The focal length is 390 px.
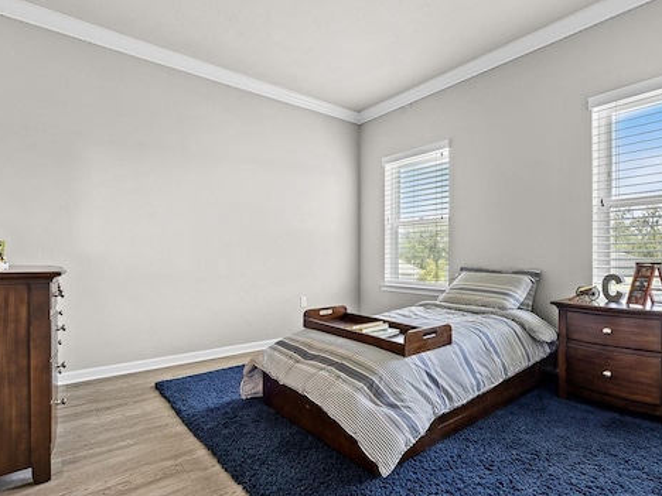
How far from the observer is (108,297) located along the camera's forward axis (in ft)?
10.7

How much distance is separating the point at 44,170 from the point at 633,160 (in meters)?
4.25

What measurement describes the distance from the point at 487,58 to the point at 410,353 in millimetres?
2832

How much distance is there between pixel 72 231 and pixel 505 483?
10.9ft

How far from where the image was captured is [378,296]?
15.2 feet

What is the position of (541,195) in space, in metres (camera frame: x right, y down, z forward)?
(1.71, -0.42, 3.06)

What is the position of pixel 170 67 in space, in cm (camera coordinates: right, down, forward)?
(-141, -160, 357)

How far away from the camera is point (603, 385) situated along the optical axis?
227cm

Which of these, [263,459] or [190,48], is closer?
[263,459]

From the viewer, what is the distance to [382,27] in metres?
3.03

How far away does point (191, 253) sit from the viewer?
3.68 metres

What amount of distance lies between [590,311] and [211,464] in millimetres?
2328

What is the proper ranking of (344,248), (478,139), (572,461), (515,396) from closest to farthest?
(572,461), (515,396), (478,139), (344,248)

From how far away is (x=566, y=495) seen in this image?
4.94 ft

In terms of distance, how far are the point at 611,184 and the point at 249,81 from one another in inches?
131

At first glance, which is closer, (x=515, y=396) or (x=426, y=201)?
(x=515, y=396)

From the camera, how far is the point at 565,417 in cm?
221

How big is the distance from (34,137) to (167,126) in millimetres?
950

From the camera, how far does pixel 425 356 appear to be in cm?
196

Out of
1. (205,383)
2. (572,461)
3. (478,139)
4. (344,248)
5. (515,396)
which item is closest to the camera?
(572,461)

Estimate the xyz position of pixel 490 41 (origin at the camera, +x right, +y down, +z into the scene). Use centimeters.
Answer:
(133, -172, 319)

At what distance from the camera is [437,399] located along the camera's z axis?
1.87 meters

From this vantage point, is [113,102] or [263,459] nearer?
[263,459]
